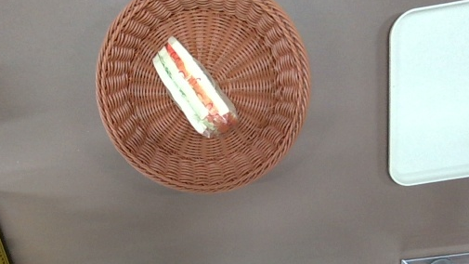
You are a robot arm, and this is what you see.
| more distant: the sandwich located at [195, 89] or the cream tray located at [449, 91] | cream tray |
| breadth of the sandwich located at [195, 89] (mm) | 55 |
